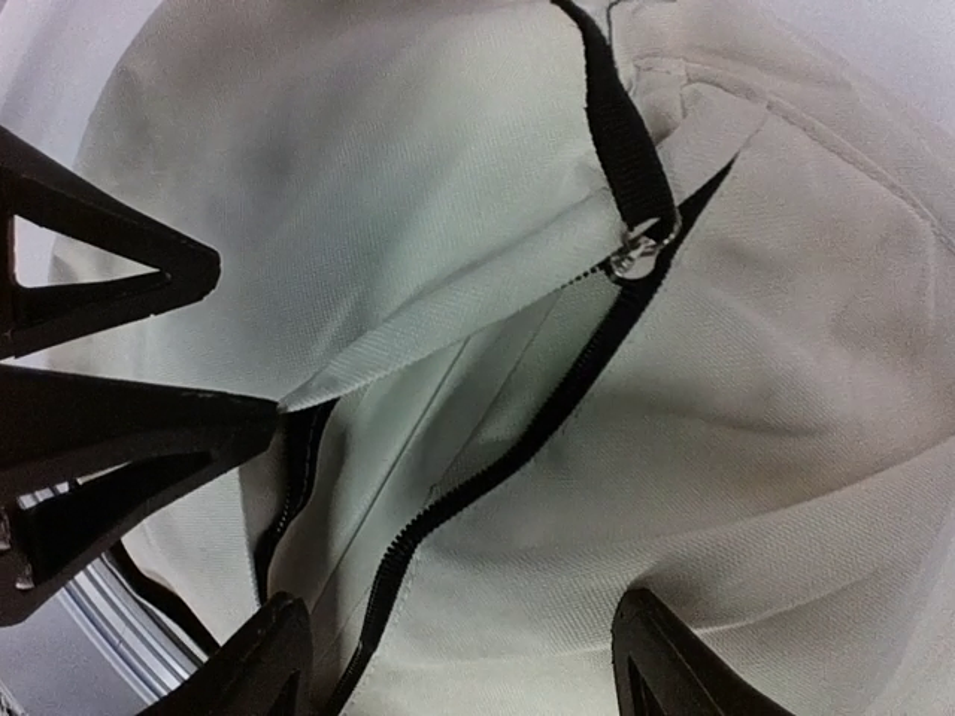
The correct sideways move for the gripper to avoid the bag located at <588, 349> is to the left.
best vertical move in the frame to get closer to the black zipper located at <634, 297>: up
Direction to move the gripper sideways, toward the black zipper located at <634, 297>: right.
